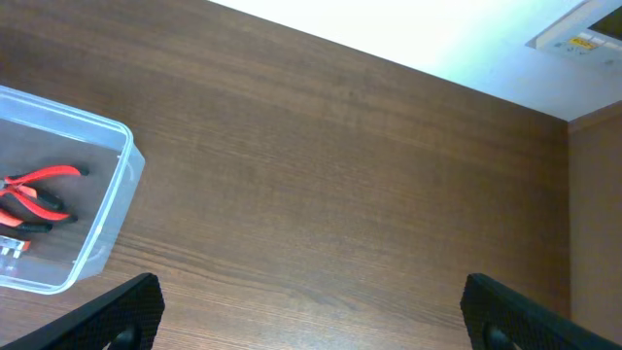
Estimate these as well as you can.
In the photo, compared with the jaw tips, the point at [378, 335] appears lower.
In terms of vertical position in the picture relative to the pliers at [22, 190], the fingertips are further down.
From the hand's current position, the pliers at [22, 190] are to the left.
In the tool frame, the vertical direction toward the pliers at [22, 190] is down.
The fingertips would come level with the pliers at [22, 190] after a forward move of 10.4in.
